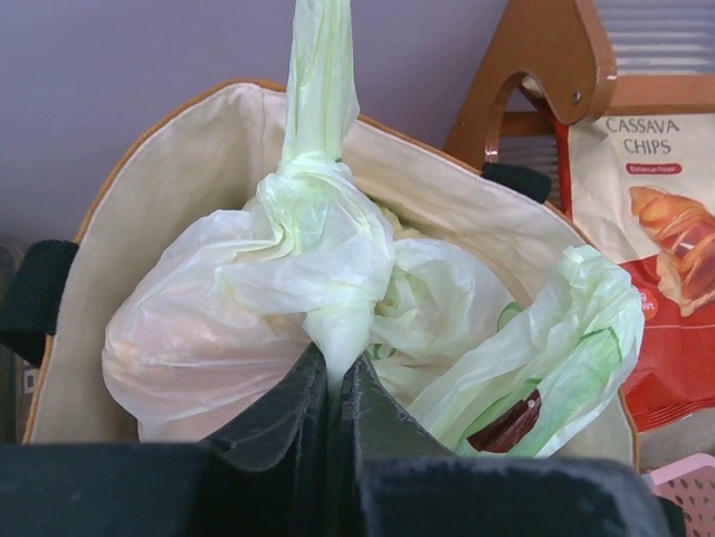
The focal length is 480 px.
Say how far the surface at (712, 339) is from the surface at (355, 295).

~29.0 cm

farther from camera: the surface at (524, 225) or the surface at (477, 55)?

the surface at (477, 55)

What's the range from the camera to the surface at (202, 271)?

~13.0 cm

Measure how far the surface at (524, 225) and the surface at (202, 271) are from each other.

~11.3 cm

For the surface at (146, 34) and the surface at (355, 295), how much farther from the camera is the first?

~12.0 cm

